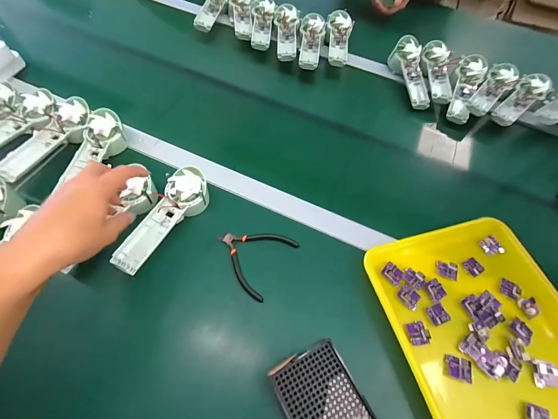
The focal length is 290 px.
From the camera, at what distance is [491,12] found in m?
1.69

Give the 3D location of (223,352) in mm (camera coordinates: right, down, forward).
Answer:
(-96, 246, 493)

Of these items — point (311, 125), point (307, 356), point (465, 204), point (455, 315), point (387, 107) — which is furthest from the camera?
point (465, 204)

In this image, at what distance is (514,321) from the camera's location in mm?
395

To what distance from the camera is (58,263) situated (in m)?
0.27

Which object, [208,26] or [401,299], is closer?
[401,299]

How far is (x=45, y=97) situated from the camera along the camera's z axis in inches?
19.83

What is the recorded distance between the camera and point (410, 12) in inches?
33.42

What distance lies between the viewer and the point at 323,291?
49.2 cm

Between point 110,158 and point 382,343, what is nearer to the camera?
point 382,343

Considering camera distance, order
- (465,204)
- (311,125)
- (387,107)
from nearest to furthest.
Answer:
(311,125), (387,107), (465,204)

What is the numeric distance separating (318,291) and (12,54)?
2.429 feet

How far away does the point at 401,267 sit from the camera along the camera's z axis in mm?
429

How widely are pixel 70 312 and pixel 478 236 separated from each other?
613 mm

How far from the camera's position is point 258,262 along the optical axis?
1.744 ft

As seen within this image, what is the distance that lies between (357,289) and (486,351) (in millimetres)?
177

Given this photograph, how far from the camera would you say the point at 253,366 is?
19.22 inches

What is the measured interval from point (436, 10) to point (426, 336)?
3.225 feet

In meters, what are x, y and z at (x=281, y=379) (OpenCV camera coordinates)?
(0.004, 0.205, 0.346)

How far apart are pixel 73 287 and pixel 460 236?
1.871 ft

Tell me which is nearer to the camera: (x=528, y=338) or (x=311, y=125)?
(x=528, y=338)

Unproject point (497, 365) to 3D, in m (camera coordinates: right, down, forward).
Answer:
(0.275, 0.197, 0.362)

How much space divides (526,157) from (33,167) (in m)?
0.98
